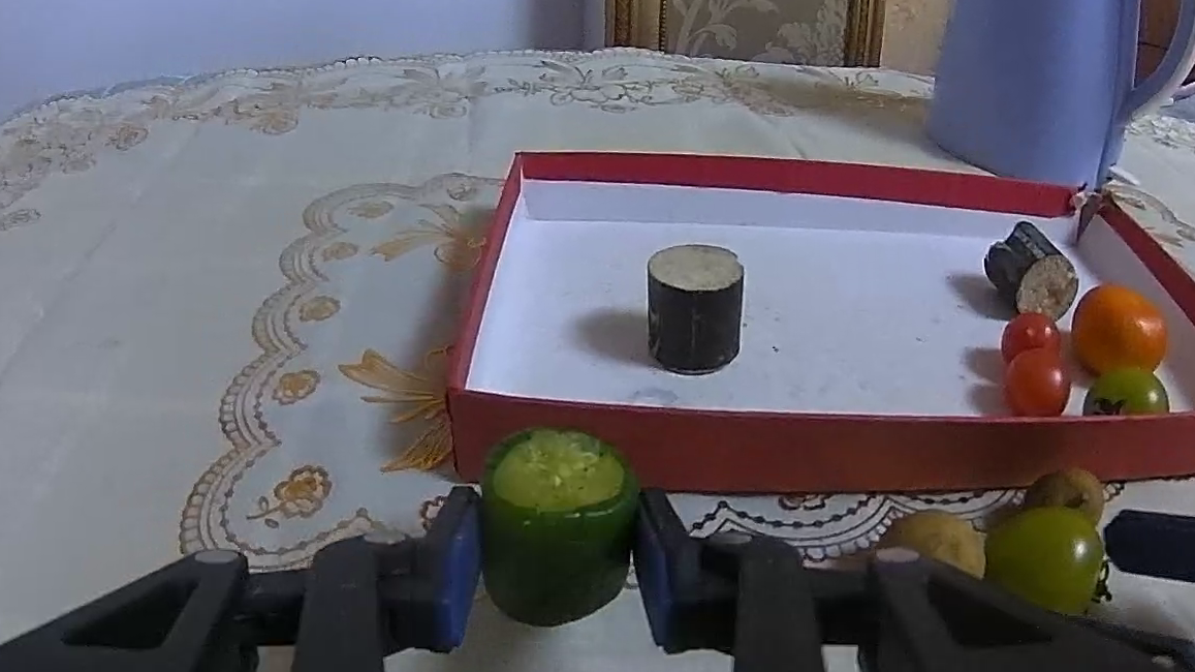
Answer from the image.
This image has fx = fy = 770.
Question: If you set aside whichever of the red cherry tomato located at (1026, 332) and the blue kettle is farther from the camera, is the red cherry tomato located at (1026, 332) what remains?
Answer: yes

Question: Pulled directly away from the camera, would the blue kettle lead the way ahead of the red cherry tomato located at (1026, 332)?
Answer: yes

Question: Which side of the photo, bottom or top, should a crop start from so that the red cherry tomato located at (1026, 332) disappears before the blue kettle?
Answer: bottom

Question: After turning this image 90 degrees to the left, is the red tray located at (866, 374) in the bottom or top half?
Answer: top

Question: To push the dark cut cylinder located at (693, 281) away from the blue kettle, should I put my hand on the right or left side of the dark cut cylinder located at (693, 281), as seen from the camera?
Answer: right

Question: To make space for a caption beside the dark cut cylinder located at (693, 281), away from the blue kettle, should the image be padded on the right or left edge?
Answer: left

